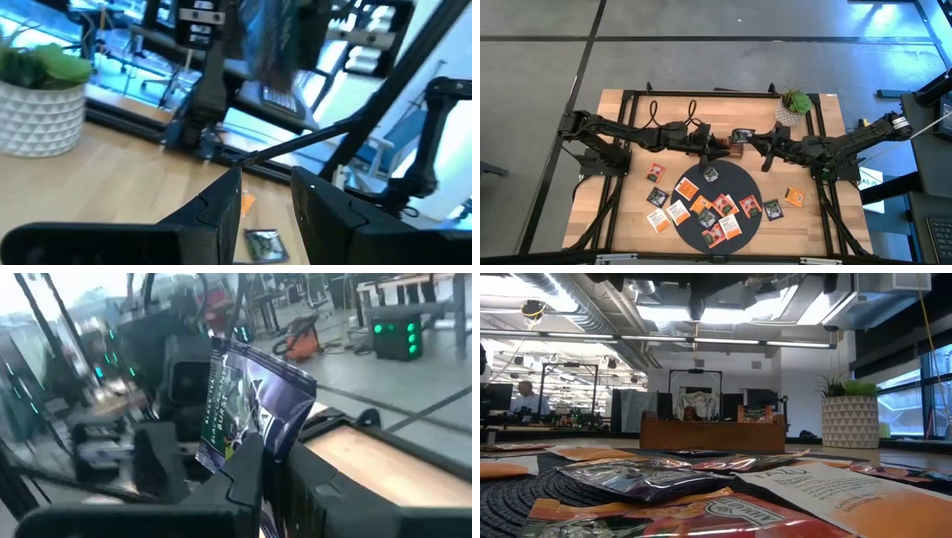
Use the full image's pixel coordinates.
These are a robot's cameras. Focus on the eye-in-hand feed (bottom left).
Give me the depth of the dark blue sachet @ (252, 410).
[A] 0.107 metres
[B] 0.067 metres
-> [A]
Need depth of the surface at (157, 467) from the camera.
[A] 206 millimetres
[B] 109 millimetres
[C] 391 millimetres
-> [A]
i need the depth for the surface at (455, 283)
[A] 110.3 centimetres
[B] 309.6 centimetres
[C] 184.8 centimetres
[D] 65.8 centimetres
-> [B]
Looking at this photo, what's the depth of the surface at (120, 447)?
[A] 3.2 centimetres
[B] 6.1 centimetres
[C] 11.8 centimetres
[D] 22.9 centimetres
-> [D]
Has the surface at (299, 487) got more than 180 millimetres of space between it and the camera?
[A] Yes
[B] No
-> [B]
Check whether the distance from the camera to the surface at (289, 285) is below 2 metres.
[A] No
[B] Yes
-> [A]
